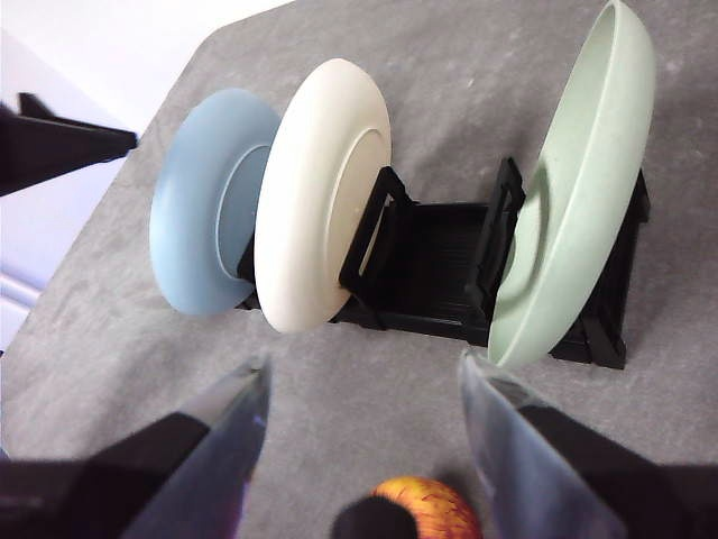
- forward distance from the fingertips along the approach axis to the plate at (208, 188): 0.247 metres
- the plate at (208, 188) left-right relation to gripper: Left
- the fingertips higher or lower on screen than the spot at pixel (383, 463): Higher
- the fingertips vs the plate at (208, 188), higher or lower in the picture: Lower
